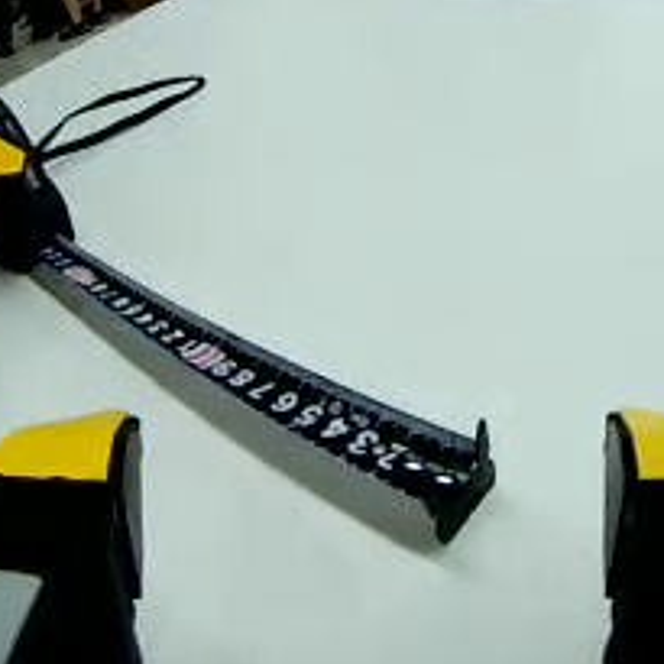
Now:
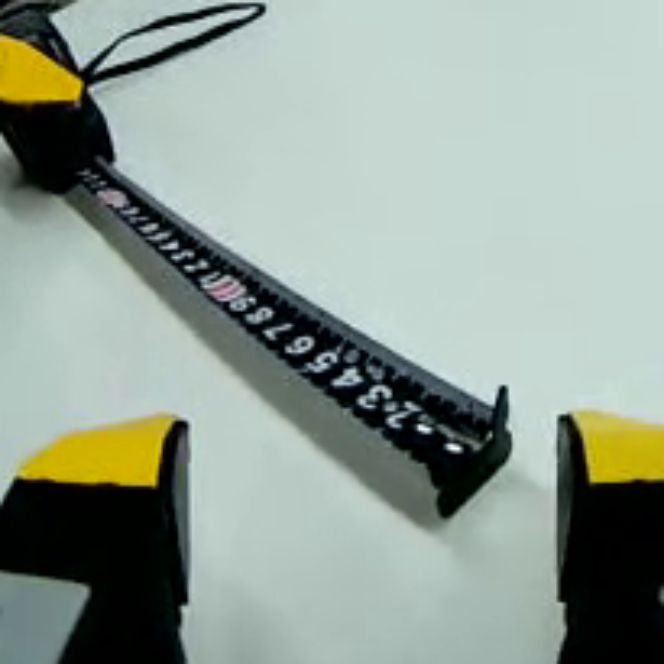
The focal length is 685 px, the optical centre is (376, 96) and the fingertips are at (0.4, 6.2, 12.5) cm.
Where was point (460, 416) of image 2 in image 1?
[445, 451]
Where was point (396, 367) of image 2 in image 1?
[379, 413]
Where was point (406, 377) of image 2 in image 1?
[389, 421]
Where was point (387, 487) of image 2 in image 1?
[383, 522]
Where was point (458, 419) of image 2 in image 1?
[444, 454]
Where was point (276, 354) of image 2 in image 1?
[263, 413]
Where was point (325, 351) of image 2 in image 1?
[309, 405]
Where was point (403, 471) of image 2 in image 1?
[398, 506]
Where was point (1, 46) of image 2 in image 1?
out of view
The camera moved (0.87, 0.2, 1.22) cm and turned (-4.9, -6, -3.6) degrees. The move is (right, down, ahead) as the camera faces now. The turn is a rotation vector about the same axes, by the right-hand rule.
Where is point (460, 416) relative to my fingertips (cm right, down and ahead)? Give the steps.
Same point in image 1: (445, 451)
Lens distortion: large, but it has little effect on this depth
With the camera's turn undone = (445, 451) rotated by (4.9, 6, 3.6) degrees = (494, 390)
Shift in x = 494 − 460 = 34 px
Pixels from centre = 494 − 376 = 118 px
Depth = (focal length × move right − pixels from centre × move ahead) / shift = (685 × 0.87 − 118 × 1.22) / 34 = (595.95 − 143.96) / 34 = 451.99 / 34 = 13.3 cm
Right of the camera ≈ 1.8 cm
Down from the camera ≈ 6.8 cm
From the fingertips = (right, down, depth) − fingertips = (1.8, 6.8, 13.3) − (0.4, 6.2, 12.5) = (1.4, 0.6, 0.8) cm
Is that point where the fingertips would close? maybe
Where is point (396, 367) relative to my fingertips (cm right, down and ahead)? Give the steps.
Same point in image 1: (379, 413)
Lens distortion: large, but it has little effect on this depth
With the camera's turn undone = (379, 413) rotated by (4.9, 6, 3.6) degrees = (432, 347)
Shift in x = 432 − 396 = 36 px
Pixels from centre = 432 − 376 = 56 px
Depth = (focal length × move right − pixels from centre × move ahead) / shift = (685 × 0.87 − 56 × 1.22) / 36 = (595.95 − 68.32) / 36 = 527.63 / 36 = 14.7 cm
Right of the camera ≈ 0.5 cm
Down from the camera ≈ 6.2 cm
From the fingertips = (right, down, depth) − fingertips = (0.5, 6.2, 14.7) − (0.4, 6.2, 12.5) = (0.1, 0.0, 2.2) cm
Is that point where the fingertips would close? no
